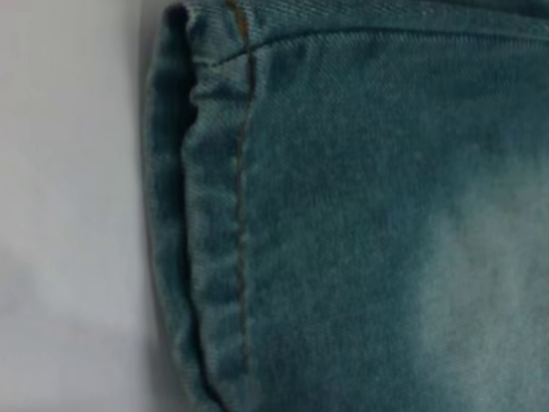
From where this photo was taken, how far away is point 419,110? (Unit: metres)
About 0.244 metres.
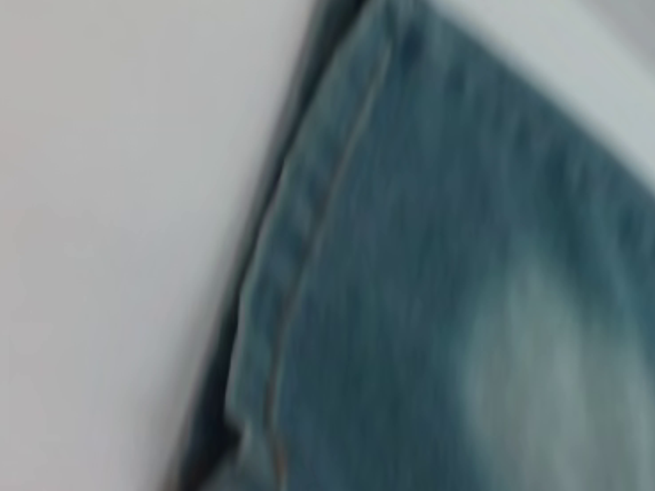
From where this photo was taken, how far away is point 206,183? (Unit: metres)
About 0.267 metres.
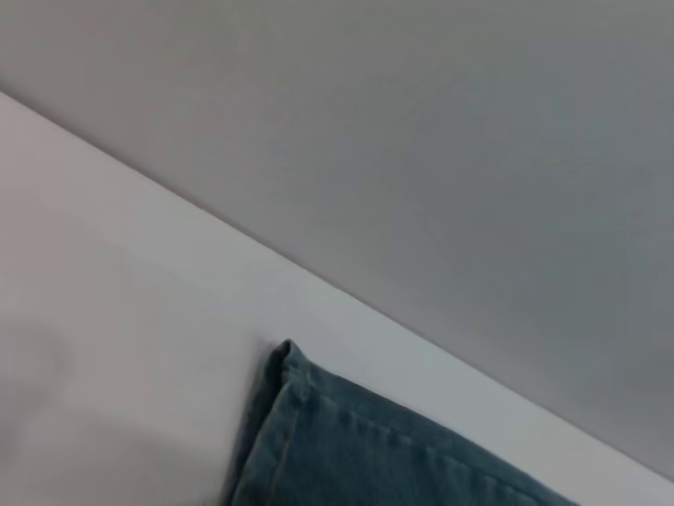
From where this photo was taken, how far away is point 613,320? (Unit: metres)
About 0.375 metres.
